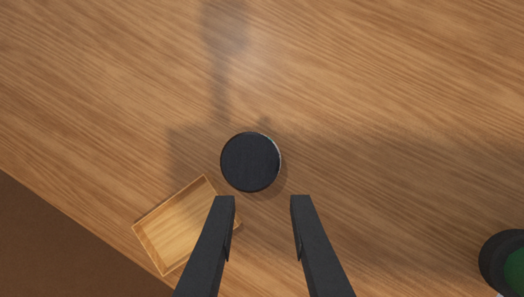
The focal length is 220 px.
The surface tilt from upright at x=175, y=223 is 90°.
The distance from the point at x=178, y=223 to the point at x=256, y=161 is 172 mm.
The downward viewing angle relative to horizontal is 81°.
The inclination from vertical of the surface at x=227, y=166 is 90°.
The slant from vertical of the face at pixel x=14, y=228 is 0°.
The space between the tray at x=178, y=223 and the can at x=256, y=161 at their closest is 27 mm.
